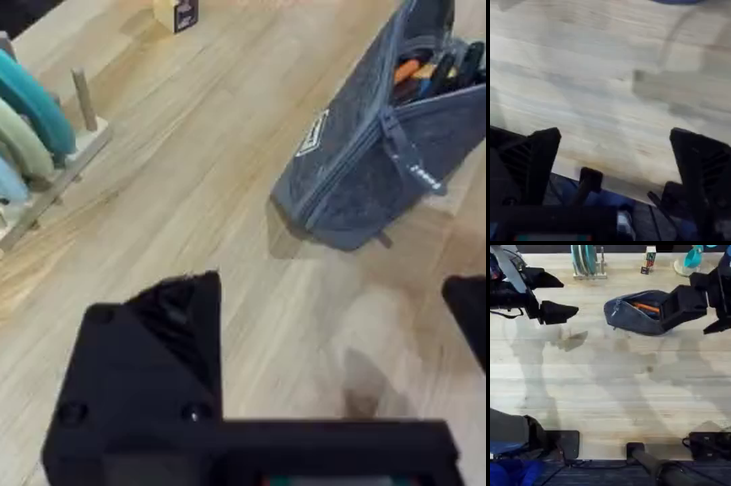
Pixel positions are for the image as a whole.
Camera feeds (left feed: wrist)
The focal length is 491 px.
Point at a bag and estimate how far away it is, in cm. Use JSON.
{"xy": [389, 162], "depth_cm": 32.0}
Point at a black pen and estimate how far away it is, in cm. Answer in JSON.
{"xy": [443, 73], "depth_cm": 40.1}
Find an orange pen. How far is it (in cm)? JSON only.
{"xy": [409, 70], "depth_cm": 40.9}
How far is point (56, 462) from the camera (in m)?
0.09
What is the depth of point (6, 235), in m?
0.33
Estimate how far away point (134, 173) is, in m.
0.38
